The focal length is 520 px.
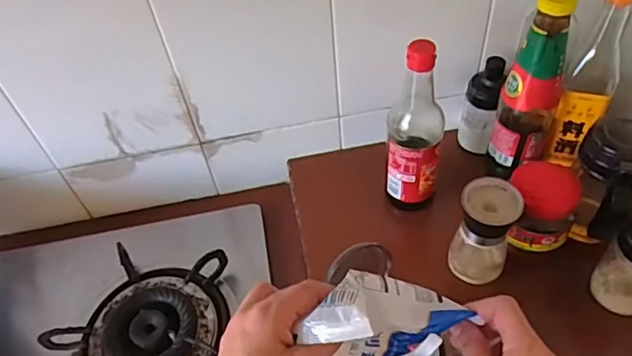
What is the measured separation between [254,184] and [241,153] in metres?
0.068

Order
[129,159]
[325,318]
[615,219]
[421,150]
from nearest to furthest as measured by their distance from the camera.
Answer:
[325,318] < [615,219] < [421,150] < [129,159]

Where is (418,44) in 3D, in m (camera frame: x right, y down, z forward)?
(0.107, -0.139, 0.540)

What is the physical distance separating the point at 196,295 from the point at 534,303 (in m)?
0.485

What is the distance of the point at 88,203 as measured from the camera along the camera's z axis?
0.787 metres

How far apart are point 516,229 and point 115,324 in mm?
509

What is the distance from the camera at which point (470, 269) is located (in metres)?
0.614

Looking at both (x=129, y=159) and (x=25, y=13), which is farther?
(x=129, y=159)

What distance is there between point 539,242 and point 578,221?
0.121m

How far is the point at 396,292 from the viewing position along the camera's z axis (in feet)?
1.288

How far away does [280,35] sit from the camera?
63.8cm

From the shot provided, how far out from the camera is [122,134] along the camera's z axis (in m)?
0.699

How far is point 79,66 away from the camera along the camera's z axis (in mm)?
626

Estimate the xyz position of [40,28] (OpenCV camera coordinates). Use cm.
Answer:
(-30.8, -16.7, 57.9)

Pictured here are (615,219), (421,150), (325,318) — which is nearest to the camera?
(325,318)

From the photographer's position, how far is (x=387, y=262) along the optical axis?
19.27 inches

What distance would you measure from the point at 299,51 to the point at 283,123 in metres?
0.114

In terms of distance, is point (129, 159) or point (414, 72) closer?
point (414, 72)

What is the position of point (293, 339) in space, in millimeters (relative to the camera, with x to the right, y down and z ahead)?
(-15, 107, 346)

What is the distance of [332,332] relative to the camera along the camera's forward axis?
1.103 ft

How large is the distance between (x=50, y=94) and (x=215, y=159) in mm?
229

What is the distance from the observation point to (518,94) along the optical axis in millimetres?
616

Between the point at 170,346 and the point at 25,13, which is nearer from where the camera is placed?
the point at 25,13
